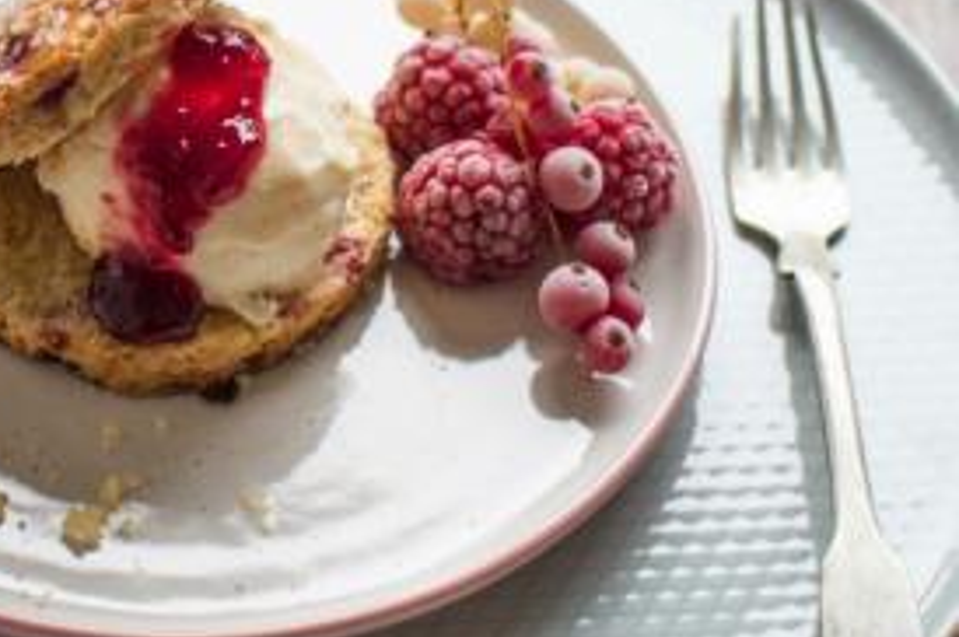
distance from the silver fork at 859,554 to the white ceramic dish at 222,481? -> ~104 mm
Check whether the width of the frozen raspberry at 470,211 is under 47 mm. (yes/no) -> Yes
